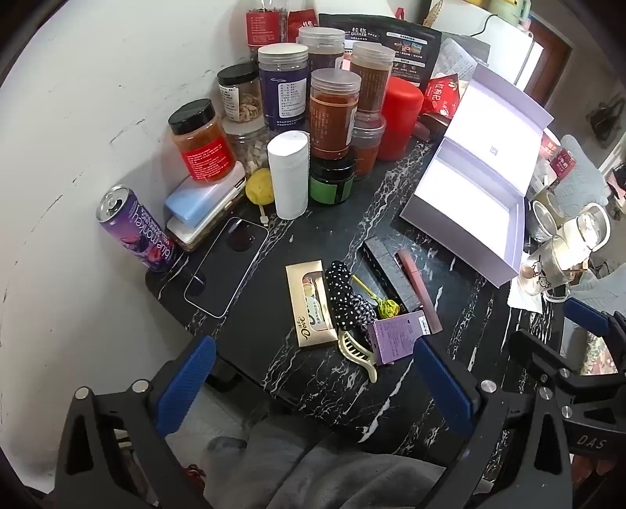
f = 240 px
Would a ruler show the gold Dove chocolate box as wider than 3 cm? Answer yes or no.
Yes.
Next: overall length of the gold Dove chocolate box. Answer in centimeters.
9.7 cm.
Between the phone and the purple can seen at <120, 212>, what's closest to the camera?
The purple can.
